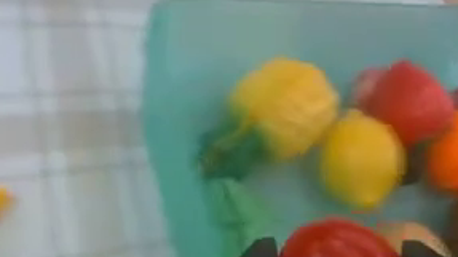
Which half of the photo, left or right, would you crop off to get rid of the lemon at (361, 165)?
right
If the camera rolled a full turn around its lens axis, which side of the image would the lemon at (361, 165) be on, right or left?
right
